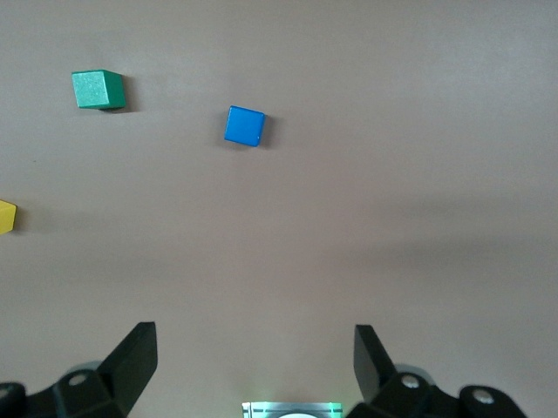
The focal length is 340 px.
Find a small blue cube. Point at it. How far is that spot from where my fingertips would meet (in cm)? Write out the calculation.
Where the fingertips would meet: pixel (259, 333), depth ~ 16.4 cm
Small blue cube: pixel (245, 125), depth ~ 48.6 cm
Ahead = object depth - fingertip depth = 48.6 - 16.4 = 32.2 cm
Right of the fingertips ~ -4.1 cm
Down from the fingertips ~ -18.2 cm
Straight-line distance = sqrt(ahead**2 + right**2 + down**2) = sqrt(32.2**2 + (-4.1)**2 + (-18.2)**2) = 37.2 cm
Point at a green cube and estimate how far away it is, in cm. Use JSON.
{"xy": [98, 89], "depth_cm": 48.3}
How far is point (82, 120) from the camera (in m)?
0.542
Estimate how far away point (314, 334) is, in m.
0.621
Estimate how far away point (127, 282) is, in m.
0.610
